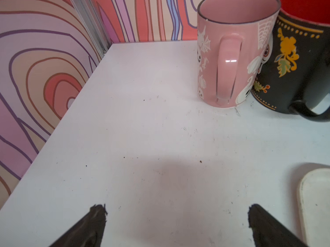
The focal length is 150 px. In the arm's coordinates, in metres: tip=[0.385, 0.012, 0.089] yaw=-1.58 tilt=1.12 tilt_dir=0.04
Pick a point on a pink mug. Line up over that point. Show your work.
Pink mug: pixel (228, 57)
Spot straight below the gripper: (184, 230)
Gap right in the image ≈ 0.051 m
Gap up in the image ≈ 0.112 m
Image right, in the arm's axes = (cos(yaw), sin(yaw)) = (cos(-1.58), sin(-1.58)) = (-0.009, -1.000)
Image up, in the arm's axes = (-sin(yaw), cos(yaw)) = (1.000, -0.009)
Move = gap right × image right + gap up × image up = 0.051 × (-0.009, -1.000) + 0.112 × (1.000, -0.009) = (0.112, -0.052) m
New position = tip + move = (0.385, 0.012) + (0.112, -0.052) = (0.497, -0.040) m
Distance to move = √(0.112² + (-0.052)²) = 0.123 m
Lined up to begin with (within 0.02 m)? 0.123 ≥ 0.02, so no
